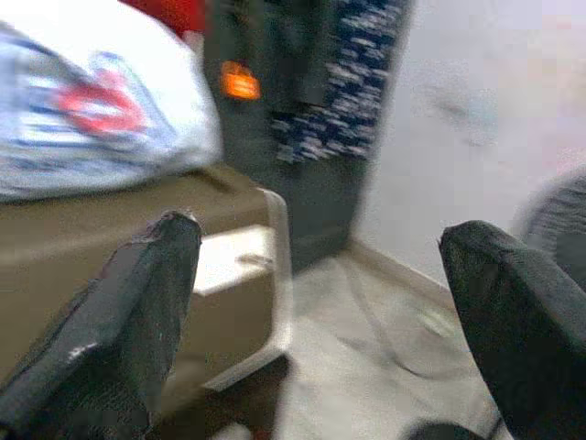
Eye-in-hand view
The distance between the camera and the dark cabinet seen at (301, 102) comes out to 39.5 in.
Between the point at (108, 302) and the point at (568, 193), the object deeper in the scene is the point at (568, 193).
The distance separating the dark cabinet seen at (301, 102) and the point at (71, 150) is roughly 27.5 in.
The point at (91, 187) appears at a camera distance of 16.9 in.
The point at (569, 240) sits 21.0 in from the camera.
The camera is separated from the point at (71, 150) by 15.7 in.
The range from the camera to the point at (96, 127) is 15.7 in.
